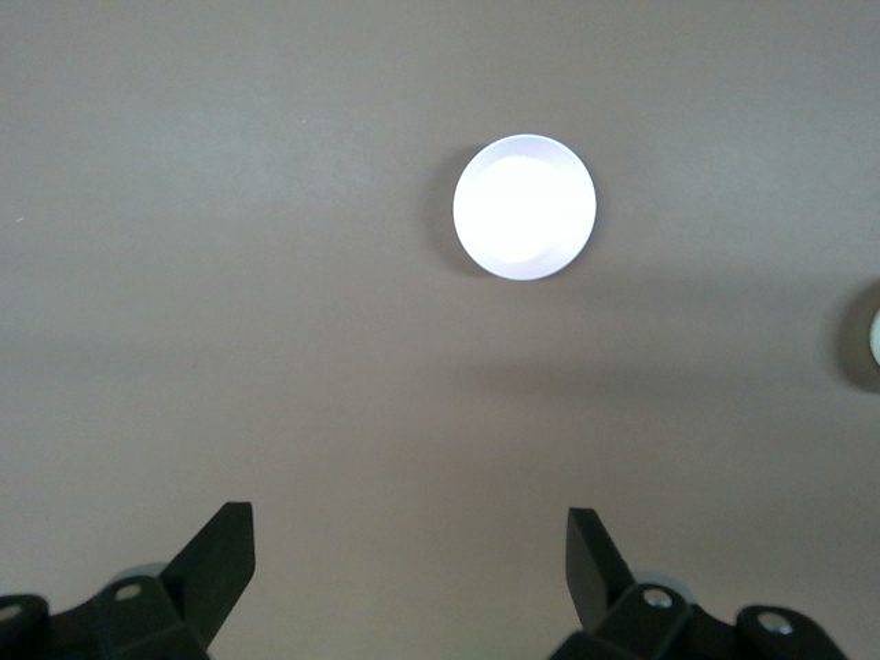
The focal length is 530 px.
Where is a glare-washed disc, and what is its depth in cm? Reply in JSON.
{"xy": [523, 206], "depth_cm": 49.0}
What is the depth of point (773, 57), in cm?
46.1
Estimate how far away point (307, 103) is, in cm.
47.2
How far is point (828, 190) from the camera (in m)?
0.486
